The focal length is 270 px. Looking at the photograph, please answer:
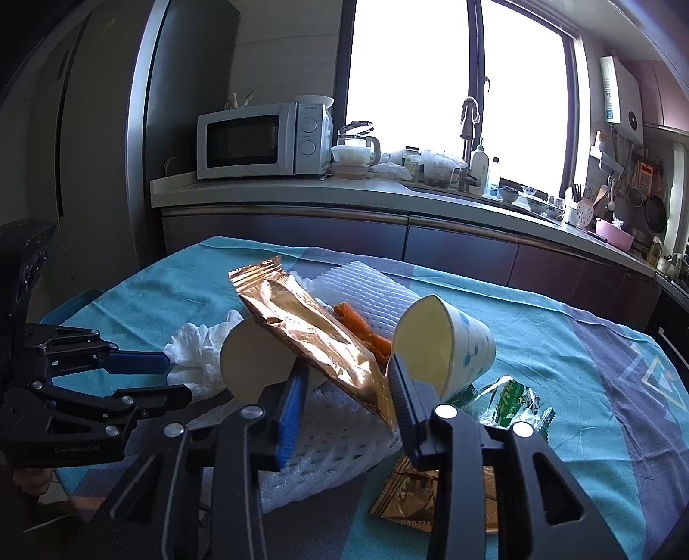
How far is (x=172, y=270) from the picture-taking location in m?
0.342

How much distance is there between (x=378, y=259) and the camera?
40.4 centimetres

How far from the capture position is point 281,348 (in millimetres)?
127

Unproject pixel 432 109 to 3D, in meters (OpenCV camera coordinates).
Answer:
(0.425, -0.940, 1.023)

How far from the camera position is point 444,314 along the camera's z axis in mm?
146

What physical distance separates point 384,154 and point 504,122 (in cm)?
75.0

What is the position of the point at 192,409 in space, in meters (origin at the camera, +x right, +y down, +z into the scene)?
(-0.114, 0.082, 0.157)

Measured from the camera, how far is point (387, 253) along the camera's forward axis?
26.85 inches

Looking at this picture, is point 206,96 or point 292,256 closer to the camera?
point 292,256

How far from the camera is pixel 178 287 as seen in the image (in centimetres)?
30.1

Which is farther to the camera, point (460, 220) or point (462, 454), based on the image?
point (460, 220)

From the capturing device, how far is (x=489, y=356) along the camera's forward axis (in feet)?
0.571

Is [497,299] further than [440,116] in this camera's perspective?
No

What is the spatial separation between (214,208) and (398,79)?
1.088 meters

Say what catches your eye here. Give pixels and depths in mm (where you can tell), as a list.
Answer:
- orange peel [361, 329]
- gold wrapper [305, 331]: 112 mm
- green packet [510, 398]: 159 mm

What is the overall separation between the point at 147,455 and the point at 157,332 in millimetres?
224

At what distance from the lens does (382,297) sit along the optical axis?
272 mm

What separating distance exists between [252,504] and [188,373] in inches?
6.68
